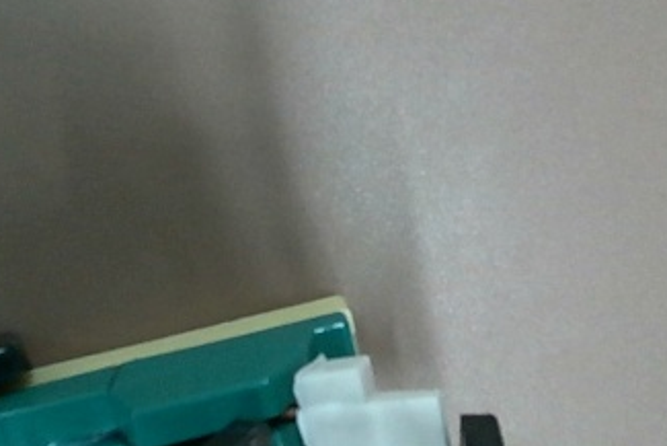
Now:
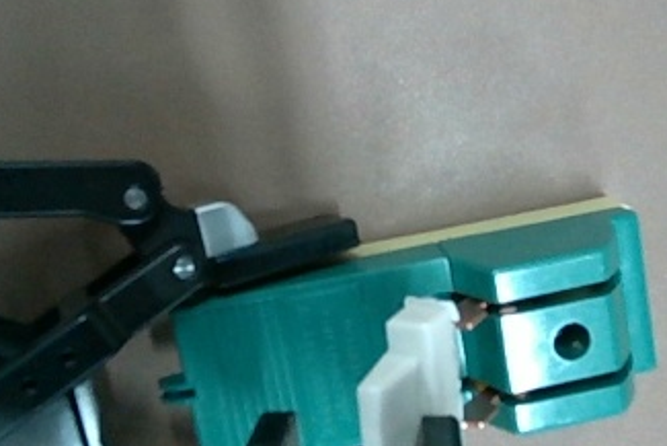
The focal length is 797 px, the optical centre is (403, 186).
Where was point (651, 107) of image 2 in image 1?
[389, 191]
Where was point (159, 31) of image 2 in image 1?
out of view
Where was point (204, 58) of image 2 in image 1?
out of view
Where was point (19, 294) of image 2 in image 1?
out of view
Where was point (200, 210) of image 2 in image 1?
out of view
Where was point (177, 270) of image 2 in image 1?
out of view
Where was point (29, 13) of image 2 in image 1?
out of view
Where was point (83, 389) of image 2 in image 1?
out of view
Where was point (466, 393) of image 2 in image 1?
out of view
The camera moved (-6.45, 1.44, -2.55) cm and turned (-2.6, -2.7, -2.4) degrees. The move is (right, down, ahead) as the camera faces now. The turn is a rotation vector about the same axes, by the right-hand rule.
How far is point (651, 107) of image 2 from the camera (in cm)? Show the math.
Match in image 1: (389, 191)
Lens distortion: small
Corrected for the turn = (389, 191) rotated by (2.6, 2.7, 2.4) degrees = (427, 155)
Shift in x = 427 - 651 = -224 px
Pixels from centre = 427 - 403 = 24 px
Depth = (focal length * move right - pixels from centre * move ahead) / shift = (797 * (-6.45) - 24 * (-2.55)) / (-224) = (-5140.65 - (-61.2)) / (-224) = -5079.45 / (-224) = 22.7 cm
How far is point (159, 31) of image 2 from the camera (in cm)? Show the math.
Match in image 1: out of view, so can't triangulate
Estimated depth ~ 20.7 cm
